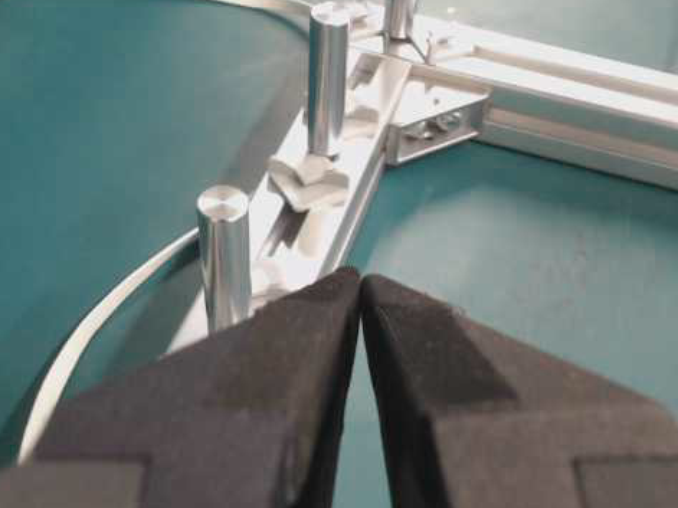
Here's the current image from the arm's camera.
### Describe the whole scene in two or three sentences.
A silvery metal frame made of slotted bars lies on a flat teal surface, with shiny cylindrical pegs standing up from one bar. A pale cable curves along the left side of the frame. Two dark gripper fingers reach in from the bottom of the view.

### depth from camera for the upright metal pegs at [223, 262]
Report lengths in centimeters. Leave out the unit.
22.0

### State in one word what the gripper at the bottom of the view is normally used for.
Grasping

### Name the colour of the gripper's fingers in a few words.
Dark grey or black

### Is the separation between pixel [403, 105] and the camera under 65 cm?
yes

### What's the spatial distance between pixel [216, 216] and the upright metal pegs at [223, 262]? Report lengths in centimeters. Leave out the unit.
1.3

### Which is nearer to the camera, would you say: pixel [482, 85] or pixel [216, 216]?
pixel [216, 216]

